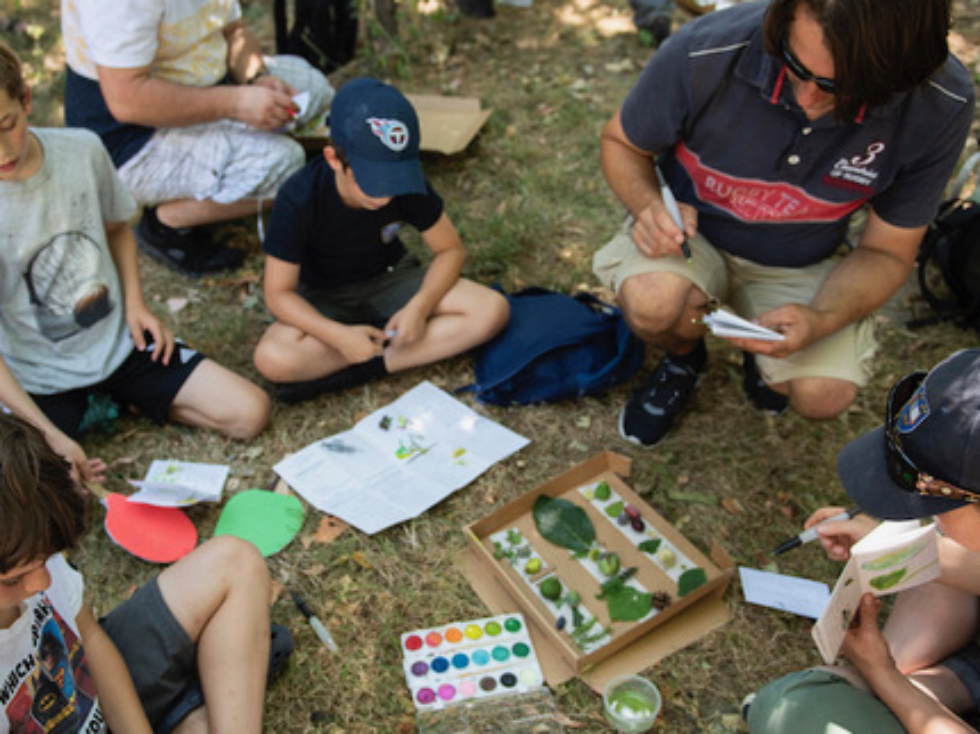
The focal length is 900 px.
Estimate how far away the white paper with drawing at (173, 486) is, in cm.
296.7
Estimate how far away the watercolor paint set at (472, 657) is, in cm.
242.6
